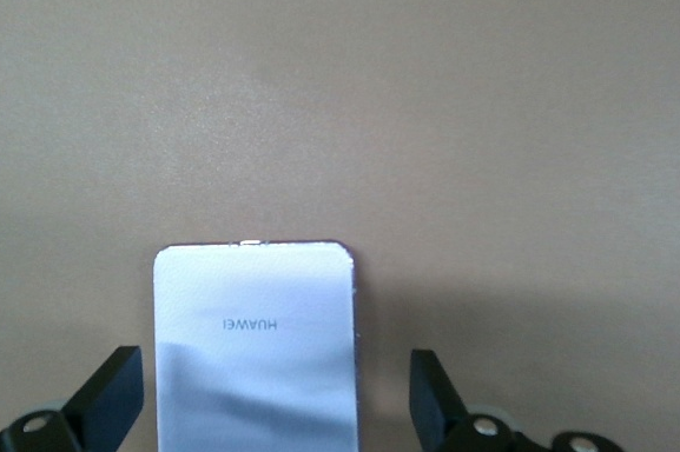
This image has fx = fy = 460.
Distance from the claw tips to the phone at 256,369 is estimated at 1 centimetre.
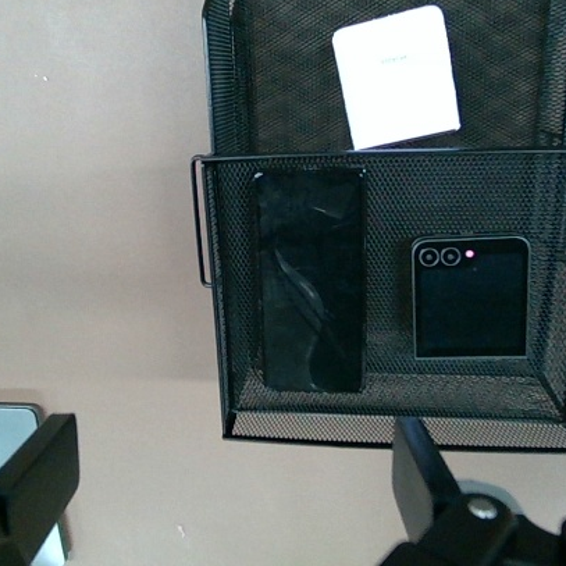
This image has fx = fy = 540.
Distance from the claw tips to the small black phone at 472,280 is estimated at 22 centimetres.
